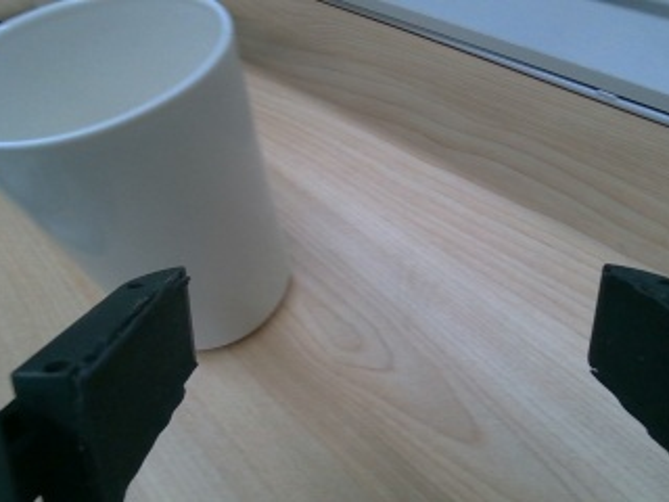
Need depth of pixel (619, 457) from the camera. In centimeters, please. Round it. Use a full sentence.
Looking through the camera, pixel (619, 457) is about 14 cm away.
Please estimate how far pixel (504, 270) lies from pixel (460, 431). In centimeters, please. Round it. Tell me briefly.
Straight-line distance, pixel (504, 270) to pixel (460, 431): 7 cm.
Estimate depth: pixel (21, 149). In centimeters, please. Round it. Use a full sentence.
The distance between the lens and pixel (21, 149) is 10 cm.
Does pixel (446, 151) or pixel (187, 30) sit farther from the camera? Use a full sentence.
Comparing pixel (446, 151) with pixel (187, 30), the object at greater depth is pixel (446, 151).
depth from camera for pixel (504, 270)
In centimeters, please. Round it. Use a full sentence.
The camera sees pixel (504, 270) at a depth of 18 cm.
